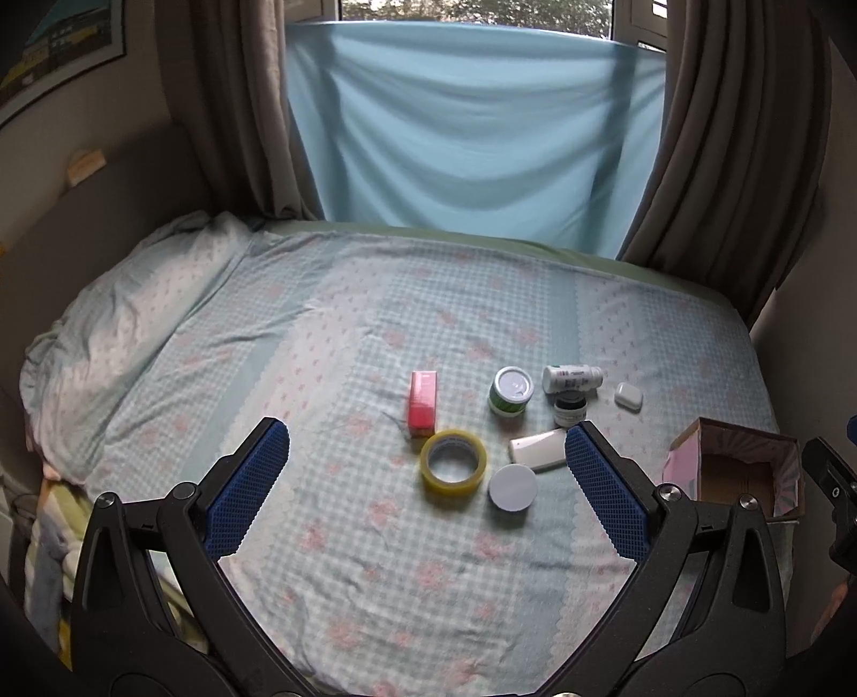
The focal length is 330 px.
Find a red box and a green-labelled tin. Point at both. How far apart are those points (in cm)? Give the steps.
Red box: pixel (423, 403), depth ~ 50.9 cm
Green-labelled tin: pixel (512, 390), depth ~ 51.8 cm
Offset across the image ~ 14.4 cm
Depth offset = 51.8 - 50.9 = 0.9 cm
Distance = sqrt(offset across the image**2 + depth offset**2) = sqrt(14.4**2 + 0.9**2) = 14.4 cm
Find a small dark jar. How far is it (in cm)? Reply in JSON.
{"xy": [571, 409], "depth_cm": 49.0}
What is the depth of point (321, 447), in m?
0.498
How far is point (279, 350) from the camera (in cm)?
64.4
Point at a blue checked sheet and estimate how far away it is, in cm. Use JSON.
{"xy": [375, 563], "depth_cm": 36.7}
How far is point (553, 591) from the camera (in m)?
0.319
